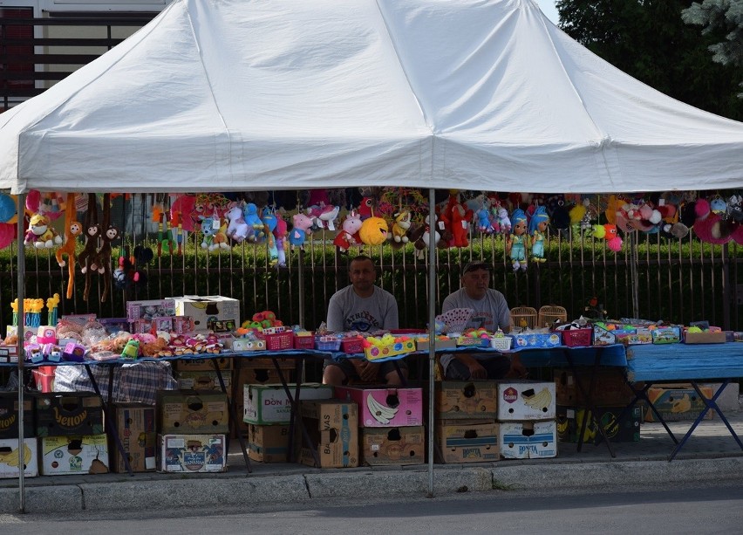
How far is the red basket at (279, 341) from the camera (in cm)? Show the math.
Endpoints: (265, 343), (293, 339)
Real span ≈ 19.9 cm
Apparent span = √((293 - 265)² + (343 - 339)²) = 28 px
Focal length ≈ 2180 px
Depth = focal length × real span / apparent span = 2180 × 19.9 / 28 = 1549.4 cm
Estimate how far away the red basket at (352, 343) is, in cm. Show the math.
Endpoints: (341, 345), (363, 345)
Real span ≈ 16.3 cm
Apparent span = 363 - 341 = 22 px
Depth = focal length × real span / apparent span = 2180 × 16.3 / 22 = 1615.2 cm
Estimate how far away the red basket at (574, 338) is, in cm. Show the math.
Endpoints: (560, 338), (592, 336)
Real span ≈ 23.9 cm
Apparent span = √((592 - 560)² + (338 - 336)²) = 32 px
Depth = focal length × real span / apparent span = 2180 × 23.9 / 32 = 1628.2 cm
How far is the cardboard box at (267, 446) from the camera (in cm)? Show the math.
Endpoints: (246, 444), (288, 444)
Real span ≈ 31.4 cm
Apparent span = 288 - 246 = 42 px
Depth = focal length × real span / apparent span = 2180 × 31.4 / 42 = 1629.8 cm
